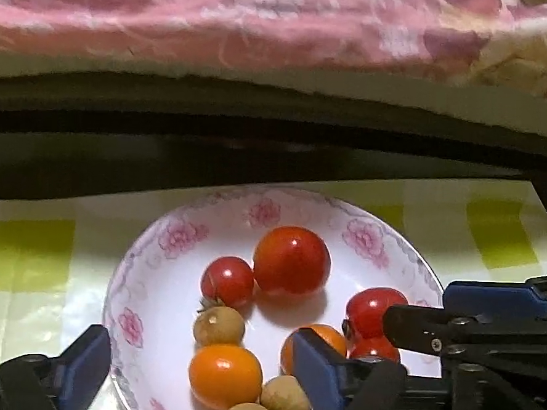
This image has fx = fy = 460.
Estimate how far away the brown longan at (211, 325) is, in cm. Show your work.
Actual span ≈ 2.6 cm
Opposite edges: (192, 327), (245, 324)
Span in pixels = √((245 - 192)² + (327 - 324)²) = 53 px
Distance = focal length × actual span / span in pixels = 460 × 2.6 / 53 = 22.6 cm
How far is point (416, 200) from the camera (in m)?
0.302
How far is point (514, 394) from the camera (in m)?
0.074
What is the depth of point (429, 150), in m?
0.287
